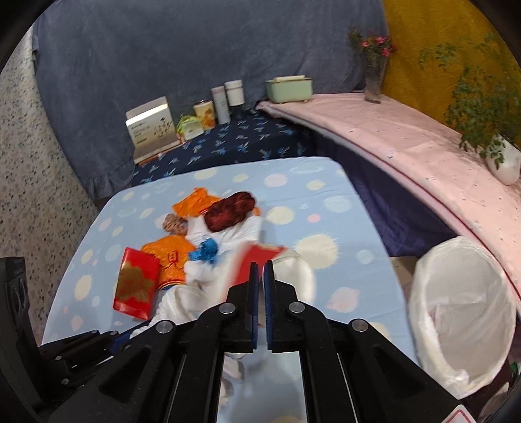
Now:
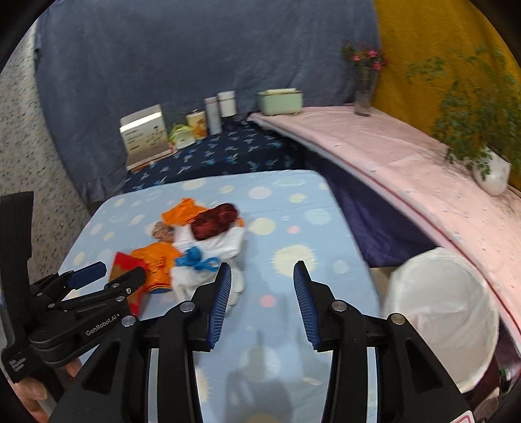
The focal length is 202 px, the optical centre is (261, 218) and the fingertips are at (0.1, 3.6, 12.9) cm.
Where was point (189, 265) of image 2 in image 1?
[204, 258]
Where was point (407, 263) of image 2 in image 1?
[431, 251]
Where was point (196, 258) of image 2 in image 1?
[212, 251]
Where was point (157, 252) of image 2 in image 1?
[168, 247]
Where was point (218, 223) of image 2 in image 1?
[234, 212]
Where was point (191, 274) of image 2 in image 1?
[207, 268]
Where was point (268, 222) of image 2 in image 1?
[286, 211]
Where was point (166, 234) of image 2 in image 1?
[179, 226]
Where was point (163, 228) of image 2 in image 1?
[174, 220]
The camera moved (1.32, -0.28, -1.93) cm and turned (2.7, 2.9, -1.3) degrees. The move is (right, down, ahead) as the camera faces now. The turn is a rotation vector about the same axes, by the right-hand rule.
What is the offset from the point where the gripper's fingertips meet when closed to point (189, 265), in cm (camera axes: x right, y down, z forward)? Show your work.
Same point in image 1: (204, 258)
Lens distortion: small
With the camera's turn undone = (204, 258) rotated by (-2.7, -2.9, 1.3) degrees = (191, 267)
Parallax in x = 191 − 189 = 2 px, too small to triangulate
Depth by eye ≈ 25.8 cm
Right of the camera ≈ -9.9 cm
Down from the camera ≈ 6.3 cm
From the fingertips = (right, down, depth) − fingertips = (-9.9, 6.3, 25.8) − (0.1, 3.6, 12.9) = (-10.0, 2.7, 12.9) cm
Is that point where the fingertips would close? no
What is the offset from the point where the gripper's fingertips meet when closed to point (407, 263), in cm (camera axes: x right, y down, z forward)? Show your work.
Same point in image 1: (431, 251)
Lens distortion: too large to triangulate
Depth by eye ≈ 24.0 cm
Right of the camera ≈ 21.8 cm
Down from the camera ≈ 6.7 cm
From the fingertips = (right, down, depth) − fingertips = (21.8, 6.7, 24.0) − (0.1, 3.6, 12.9) = (21.7, 3.1, 11.1) cm
Is that point where the fingertips would close? no
